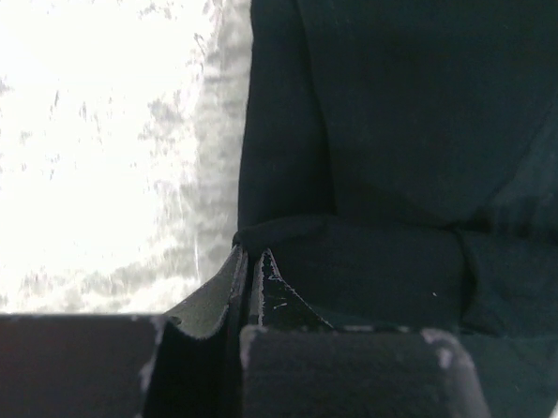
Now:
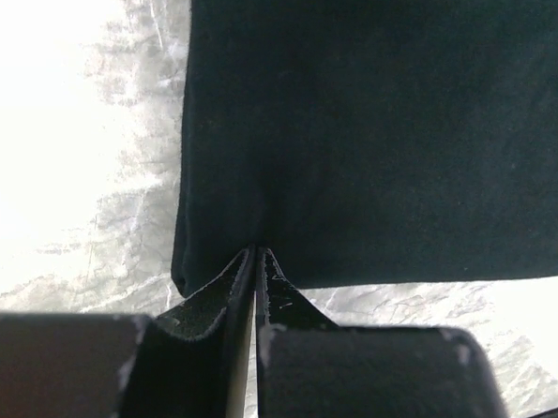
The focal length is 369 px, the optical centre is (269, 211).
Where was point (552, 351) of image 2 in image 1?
out of view
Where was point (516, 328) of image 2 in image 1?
out of view
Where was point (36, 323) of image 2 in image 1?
on the gripper
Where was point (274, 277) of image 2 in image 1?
on the gripper
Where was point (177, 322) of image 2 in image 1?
on the gripper
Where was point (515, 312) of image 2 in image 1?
out of view
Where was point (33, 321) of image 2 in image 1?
on the gripper
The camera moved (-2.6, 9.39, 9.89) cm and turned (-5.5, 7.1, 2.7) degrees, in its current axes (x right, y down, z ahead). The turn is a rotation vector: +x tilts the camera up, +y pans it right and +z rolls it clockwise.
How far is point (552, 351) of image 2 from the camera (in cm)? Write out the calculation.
Match in image 1: out of view, so can't triangulate
Estimated depth ≈ 28.1 cm
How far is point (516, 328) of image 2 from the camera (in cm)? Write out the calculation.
Match in image 1: out of view, so can't triangulate
Estimated depth ≈ 24.9 cm
